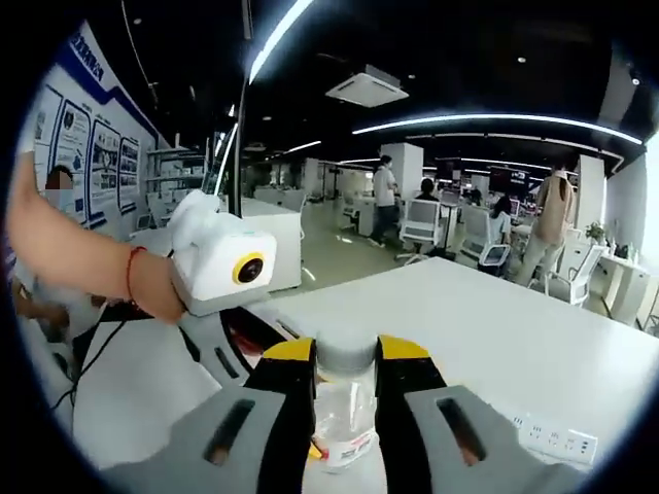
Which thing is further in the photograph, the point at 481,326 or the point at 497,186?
the point at 497,186

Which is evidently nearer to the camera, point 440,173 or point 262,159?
point 440,173

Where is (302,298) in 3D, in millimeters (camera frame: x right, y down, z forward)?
(-93, 141, 501)

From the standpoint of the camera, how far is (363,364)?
0.322 ft

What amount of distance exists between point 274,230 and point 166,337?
152.6 centimetres

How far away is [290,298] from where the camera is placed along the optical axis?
0.50 m

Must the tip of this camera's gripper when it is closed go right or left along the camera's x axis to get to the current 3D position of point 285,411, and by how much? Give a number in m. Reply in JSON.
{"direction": "left", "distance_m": 0.028}

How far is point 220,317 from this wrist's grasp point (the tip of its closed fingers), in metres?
0.10

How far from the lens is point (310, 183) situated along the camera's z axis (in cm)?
500.9

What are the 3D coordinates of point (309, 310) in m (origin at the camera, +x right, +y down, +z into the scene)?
(-0.069, 0.155, 0.458)

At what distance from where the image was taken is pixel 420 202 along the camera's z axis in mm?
2528

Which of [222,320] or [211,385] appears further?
[211,385]

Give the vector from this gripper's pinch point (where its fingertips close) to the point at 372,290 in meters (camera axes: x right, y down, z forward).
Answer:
(0.072, 0.080, 0.437)

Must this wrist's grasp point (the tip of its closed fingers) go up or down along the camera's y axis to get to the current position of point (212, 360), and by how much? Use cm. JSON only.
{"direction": "down", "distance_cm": 2.0}

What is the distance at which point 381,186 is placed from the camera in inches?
134.56

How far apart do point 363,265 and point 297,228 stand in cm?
119.4

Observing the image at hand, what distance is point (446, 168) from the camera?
3040mm

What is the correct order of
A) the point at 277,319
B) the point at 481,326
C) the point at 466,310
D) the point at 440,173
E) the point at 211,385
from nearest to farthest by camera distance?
the point at 277,319, the point at 211,385, the point at 481,326, the point at 466,310, the point at 440,173

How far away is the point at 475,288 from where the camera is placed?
1.870 feet

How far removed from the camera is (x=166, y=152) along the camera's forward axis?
3.12 meters

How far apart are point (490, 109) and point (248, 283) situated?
4.26 meters

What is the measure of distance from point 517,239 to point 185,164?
5.98 meters

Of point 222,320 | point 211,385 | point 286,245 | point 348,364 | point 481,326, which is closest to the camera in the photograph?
point 348,364

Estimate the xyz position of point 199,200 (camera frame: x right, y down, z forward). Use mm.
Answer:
(-96, -27, 123)

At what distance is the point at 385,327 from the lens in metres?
0.41

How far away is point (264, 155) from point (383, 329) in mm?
5114

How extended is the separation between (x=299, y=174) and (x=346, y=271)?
335.4 centimetres
